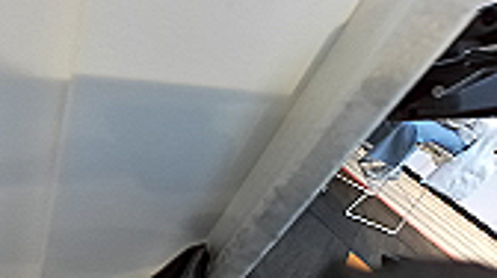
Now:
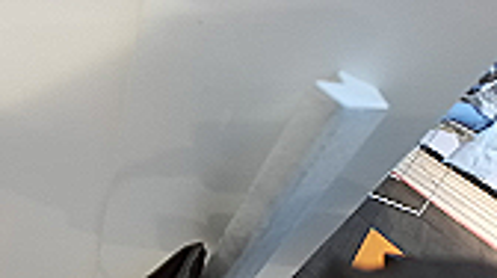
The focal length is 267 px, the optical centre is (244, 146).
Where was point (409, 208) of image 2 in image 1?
[388, 229]
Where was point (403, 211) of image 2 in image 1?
[382, 231]
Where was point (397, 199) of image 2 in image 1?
[377, 220]
